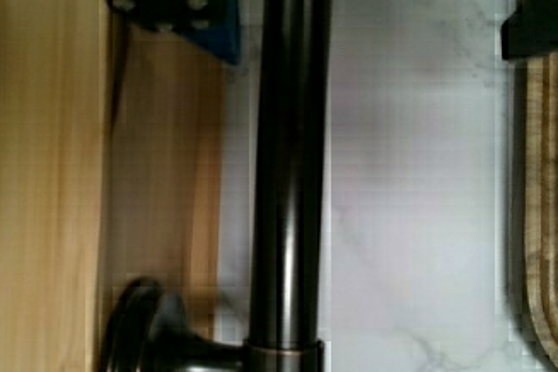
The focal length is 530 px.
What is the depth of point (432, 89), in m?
0.239
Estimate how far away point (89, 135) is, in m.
0.124
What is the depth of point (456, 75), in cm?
23.8
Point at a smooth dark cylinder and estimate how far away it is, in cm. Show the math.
Pixel: (292, 104)
Opposite edges: (257, 172), (321, 175)
Apparent size = √((321 - 257)² + (175 - 172)²) = 64 px
Physical size ≈ 2.0 cm
Depth = focal length × physical size / apparent size = 530 × 2.0 / 64 = 16.6 cm
